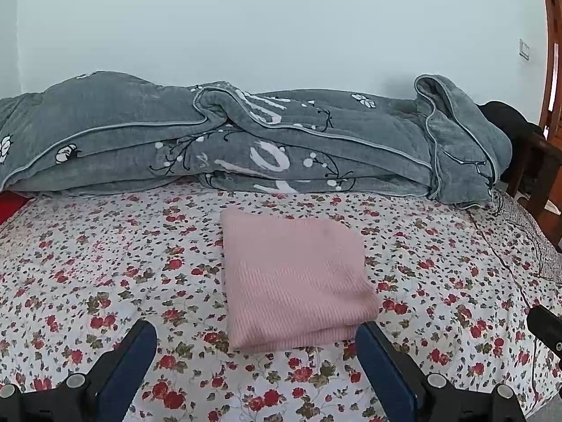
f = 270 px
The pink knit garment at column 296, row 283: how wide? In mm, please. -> 198 millimeters
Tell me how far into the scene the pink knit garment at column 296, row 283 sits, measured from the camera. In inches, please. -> Close to 13.5 inches.
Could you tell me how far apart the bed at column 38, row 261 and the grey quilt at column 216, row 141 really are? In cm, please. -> Looks like 47.9 centimeters.
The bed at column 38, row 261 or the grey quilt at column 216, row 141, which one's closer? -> The bed is nearer.
